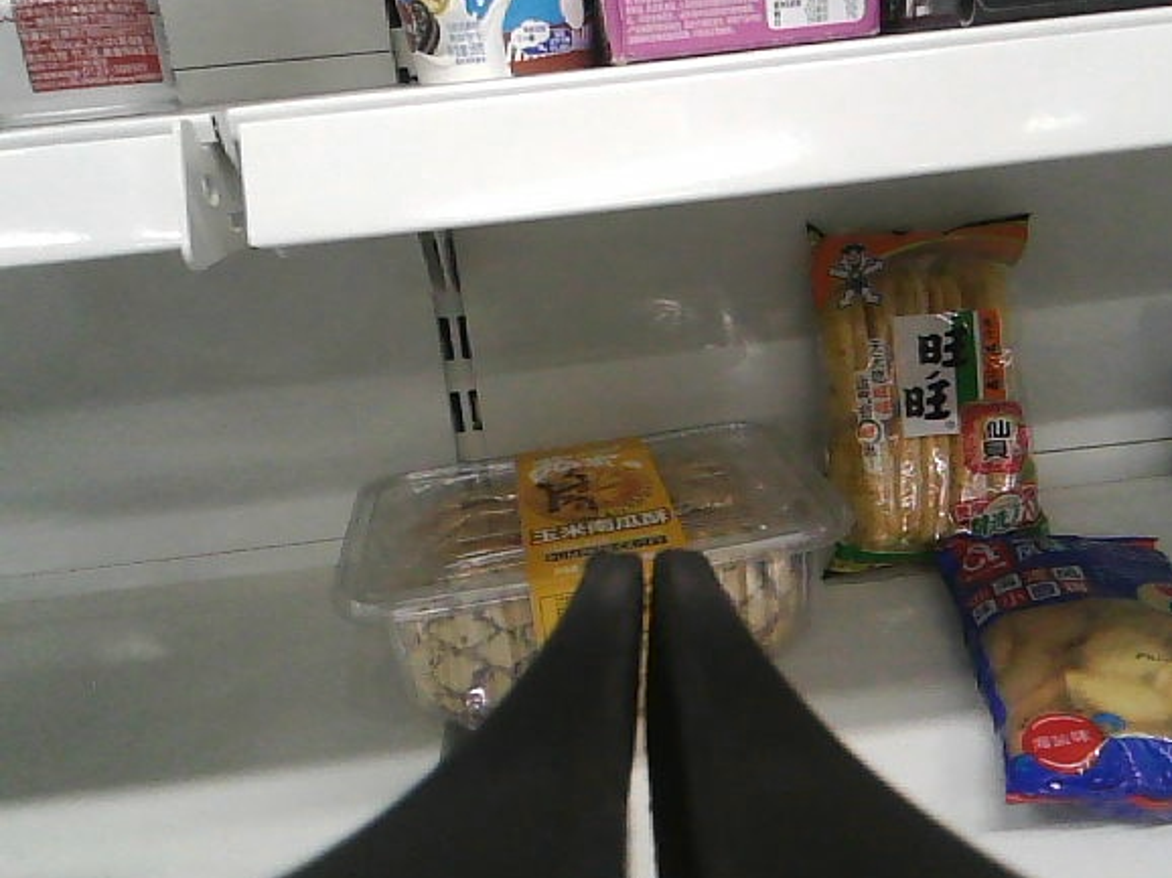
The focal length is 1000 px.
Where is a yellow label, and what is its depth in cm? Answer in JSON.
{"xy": [593, 497], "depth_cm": 49.7}
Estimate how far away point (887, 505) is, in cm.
58.3
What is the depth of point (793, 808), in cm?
6.8
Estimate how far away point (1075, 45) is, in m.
0.23
